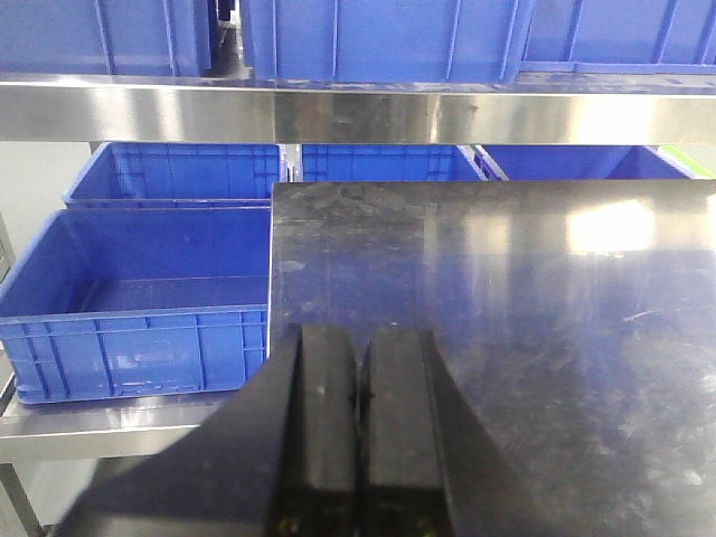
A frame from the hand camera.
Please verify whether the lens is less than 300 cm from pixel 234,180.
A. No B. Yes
B.
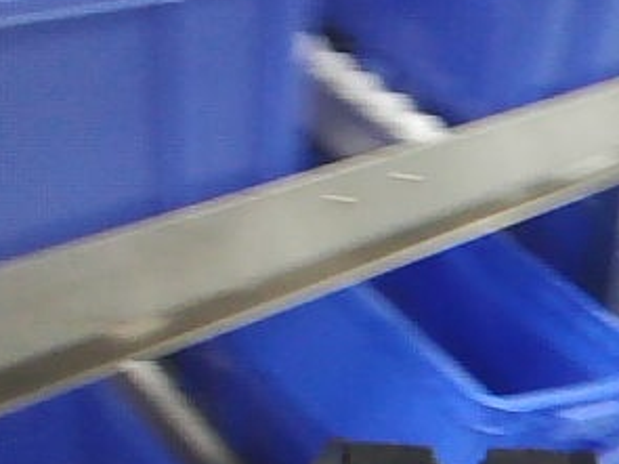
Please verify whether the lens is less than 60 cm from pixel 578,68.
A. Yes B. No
B.
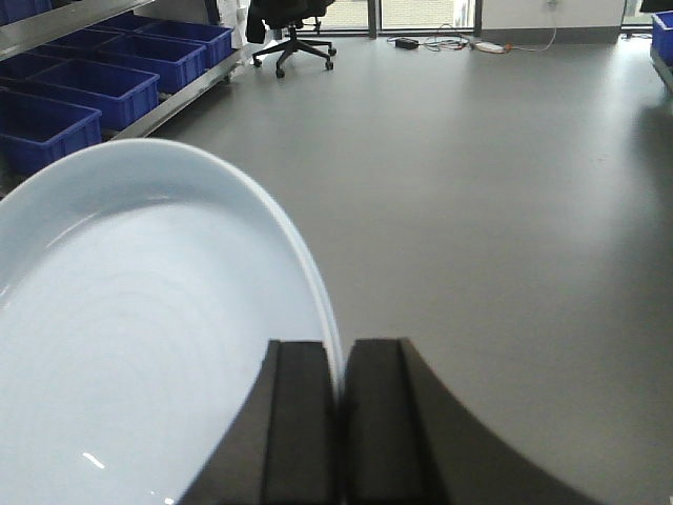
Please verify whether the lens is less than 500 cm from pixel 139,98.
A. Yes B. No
A.
